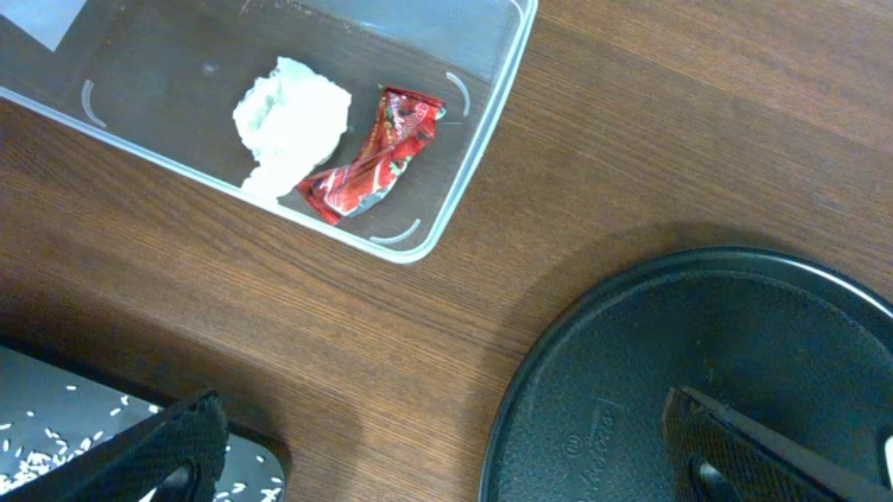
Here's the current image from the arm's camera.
Input: how far ahead along the gripper direction is the red wrapper at <342, 190>
No need to be exact. Say it as you would aloud.
Output: Twenty-one centimetres
Input: Give the horizontal offset in the image from the fingertips to the red wrapper at <342, 190>. No need to be exact. Say it as you would aloud.
Output: Left seven centimetres
